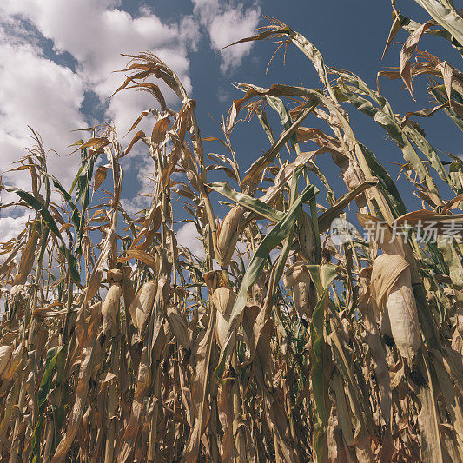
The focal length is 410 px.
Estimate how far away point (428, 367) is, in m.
0.880
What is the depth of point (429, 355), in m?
0.899
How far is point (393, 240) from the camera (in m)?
0.950
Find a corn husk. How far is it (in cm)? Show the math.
Position in the image: (397, 302)
Opposite edges: (384, 254), (411, 365)
Size in pixels = √((411 − 384)² + (365 − 254)²) = 114 px
Actual size ≈ 24.0 cm
Distance from the camera = focal length × actual size / size in pixels = 410 × 24.0 / 114 = 86.3 cm
